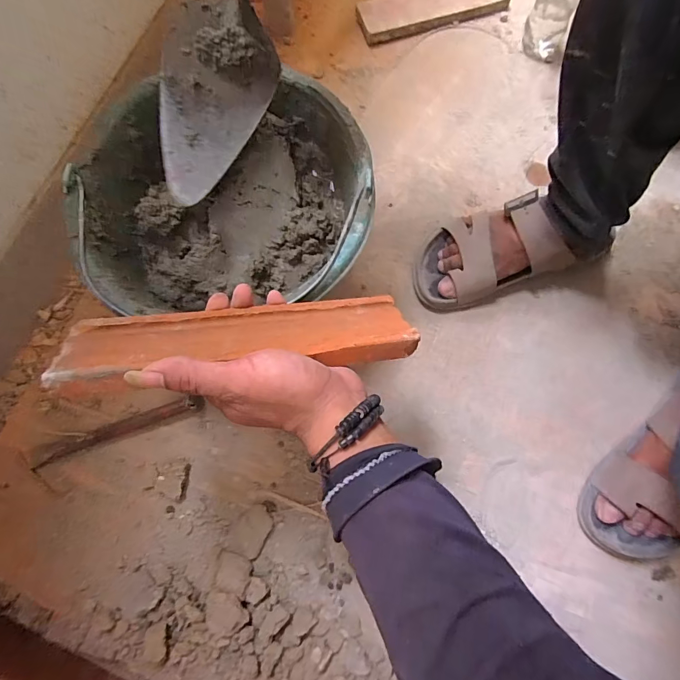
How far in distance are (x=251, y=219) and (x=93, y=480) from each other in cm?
34.5

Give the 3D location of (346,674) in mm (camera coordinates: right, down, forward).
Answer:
(7, 337, 413)

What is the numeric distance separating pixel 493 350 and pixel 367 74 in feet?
1.461

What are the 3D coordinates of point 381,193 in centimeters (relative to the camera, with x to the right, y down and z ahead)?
(5.7, -20.0, 55.1)

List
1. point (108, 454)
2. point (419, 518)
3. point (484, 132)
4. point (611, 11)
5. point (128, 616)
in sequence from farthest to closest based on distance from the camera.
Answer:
point (484, 132) → point (108, 454) → point (128, 616) → point (611, 11) → point (419, 518)

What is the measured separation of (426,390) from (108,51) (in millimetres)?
548

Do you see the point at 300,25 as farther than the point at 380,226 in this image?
Yes

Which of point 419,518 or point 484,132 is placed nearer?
point 419,518

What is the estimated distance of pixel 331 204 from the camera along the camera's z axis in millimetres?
414

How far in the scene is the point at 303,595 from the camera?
43.4 centimetres

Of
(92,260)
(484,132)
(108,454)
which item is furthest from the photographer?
(484,132)

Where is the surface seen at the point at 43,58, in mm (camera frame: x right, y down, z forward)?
(-300, -286, 415)

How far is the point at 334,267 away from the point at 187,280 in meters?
0.146

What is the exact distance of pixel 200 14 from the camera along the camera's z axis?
0.309m

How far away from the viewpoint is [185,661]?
1.351 feet

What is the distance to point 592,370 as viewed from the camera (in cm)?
49.2

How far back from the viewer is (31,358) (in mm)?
509

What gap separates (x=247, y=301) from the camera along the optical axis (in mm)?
304

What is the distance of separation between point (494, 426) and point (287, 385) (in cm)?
33.3

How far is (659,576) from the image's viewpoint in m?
0.435

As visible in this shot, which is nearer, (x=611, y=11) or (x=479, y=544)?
(x=479, y=544)

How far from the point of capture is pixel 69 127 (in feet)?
1.520

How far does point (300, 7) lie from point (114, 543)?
0.776 metres
